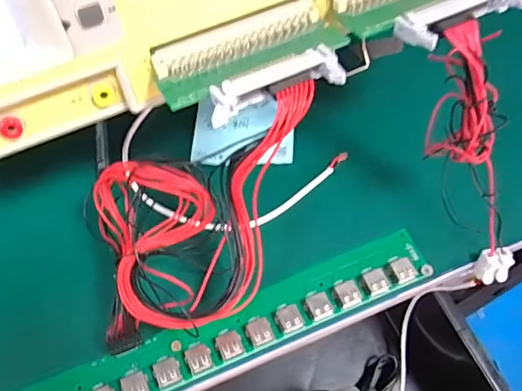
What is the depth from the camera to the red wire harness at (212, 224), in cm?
27.1
